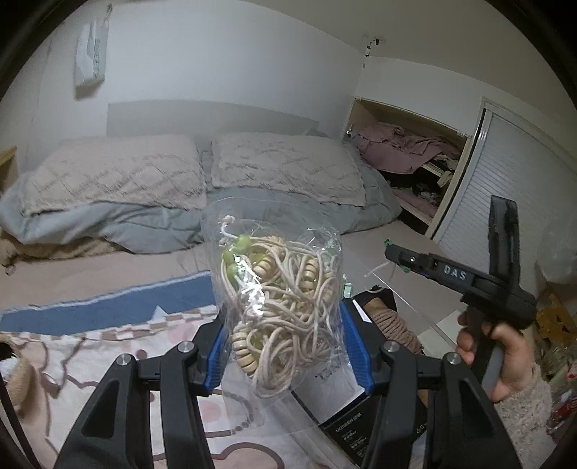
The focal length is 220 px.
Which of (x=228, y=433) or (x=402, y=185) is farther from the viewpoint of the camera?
(x=402, y=185)

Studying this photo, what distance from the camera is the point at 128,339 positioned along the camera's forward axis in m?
0.321

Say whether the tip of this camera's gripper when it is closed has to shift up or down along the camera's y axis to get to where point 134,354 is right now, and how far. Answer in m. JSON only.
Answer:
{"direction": "down", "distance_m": 0.166}

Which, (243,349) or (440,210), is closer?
(243,349)

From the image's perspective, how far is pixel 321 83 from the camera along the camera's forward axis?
1006mm

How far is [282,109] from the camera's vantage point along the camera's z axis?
101.0 centimetres

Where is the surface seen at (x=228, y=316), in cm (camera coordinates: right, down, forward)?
(-2.4, 2.8, 8.6)

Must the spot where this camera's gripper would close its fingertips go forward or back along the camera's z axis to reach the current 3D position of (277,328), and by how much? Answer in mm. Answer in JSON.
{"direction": "back", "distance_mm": 48}

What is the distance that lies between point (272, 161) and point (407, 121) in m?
1.028

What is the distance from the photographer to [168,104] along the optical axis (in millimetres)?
704

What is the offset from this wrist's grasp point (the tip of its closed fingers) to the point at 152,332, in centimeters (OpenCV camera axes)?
(-26.1, 13.0, 21.9)

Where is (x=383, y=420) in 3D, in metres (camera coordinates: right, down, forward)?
(0.026, 0.045, 0.041)

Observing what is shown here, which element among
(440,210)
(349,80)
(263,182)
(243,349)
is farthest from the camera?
(349,80)

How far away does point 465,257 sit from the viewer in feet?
2.710

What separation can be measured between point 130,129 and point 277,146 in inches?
25.96

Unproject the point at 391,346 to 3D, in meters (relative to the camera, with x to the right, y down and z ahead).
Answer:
(0.038, 0.036, 0.069)

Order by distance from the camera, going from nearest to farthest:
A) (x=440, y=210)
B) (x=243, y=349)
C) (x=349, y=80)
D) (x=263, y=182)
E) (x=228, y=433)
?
(x=243, y=349) < (x=228, y=433) < (x=263, y=182) < (x=440, y=210) < (x=349, y=80)

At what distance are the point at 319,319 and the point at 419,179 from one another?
136.1cm

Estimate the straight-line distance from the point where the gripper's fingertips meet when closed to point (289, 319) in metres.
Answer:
0.044

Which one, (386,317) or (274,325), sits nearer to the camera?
(274,325)

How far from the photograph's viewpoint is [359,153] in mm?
1231

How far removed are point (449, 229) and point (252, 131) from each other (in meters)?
1.105

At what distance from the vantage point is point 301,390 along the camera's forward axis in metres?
0.178

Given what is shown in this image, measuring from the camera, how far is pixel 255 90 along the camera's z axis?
871mm

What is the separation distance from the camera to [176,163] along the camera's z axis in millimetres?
583

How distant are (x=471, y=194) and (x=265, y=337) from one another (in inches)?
44.86

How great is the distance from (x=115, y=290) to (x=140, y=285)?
69 mm
